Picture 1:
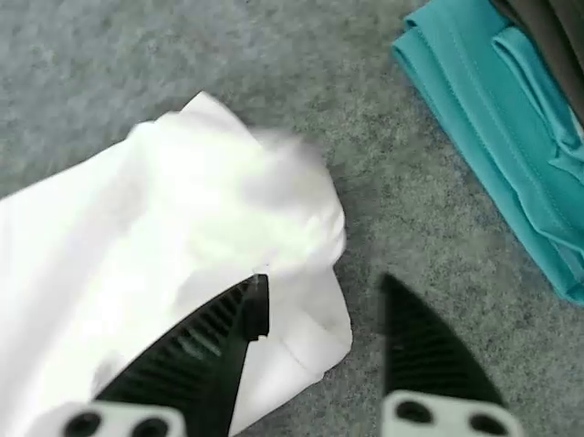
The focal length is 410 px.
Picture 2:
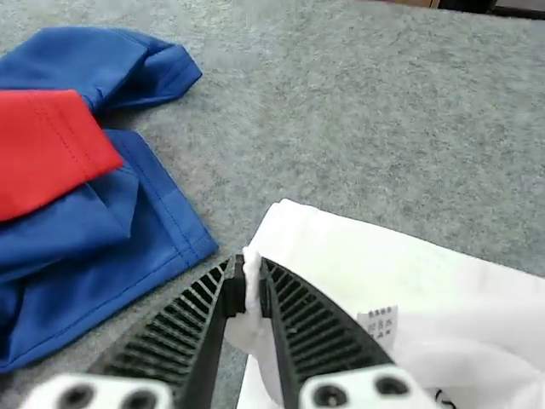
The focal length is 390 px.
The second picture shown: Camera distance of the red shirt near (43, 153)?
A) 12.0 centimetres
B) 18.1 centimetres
B) 18.1 centimetres
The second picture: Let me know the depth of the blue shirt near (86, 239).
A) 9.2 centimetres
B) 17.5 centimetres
B) 17.5 centimetres
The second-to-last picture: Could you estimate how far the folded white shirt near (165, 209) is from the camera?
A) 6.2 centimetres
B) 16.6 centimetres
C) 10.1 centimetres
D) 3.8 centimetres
B) 16.6 centimetres
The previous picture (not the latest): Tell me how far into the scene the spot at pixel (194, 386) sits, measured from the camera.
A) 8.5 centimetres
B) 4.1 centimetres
A) 8.5 centimetres
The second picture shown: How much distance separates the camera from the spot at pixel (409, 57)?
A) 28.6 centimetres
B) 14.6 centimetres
A) 28.6 centimetres
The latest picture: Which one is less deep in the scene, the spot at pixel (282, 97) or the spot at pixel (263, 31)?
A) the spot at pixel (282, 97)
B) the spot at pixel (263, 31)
A) the spot at pixel (282, 97)
